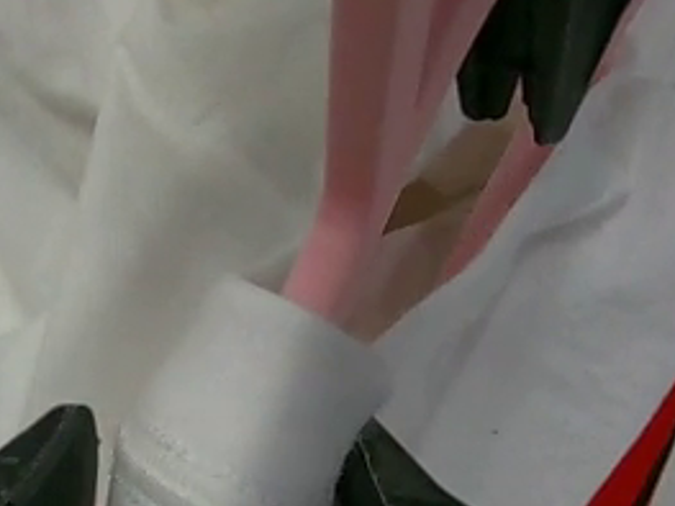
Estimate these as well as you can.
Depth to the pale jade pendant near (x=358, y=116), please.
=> I can't answer that: there isn't a pale jade pendant in the photo.
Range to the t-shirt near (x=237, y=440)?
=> 0.118 m
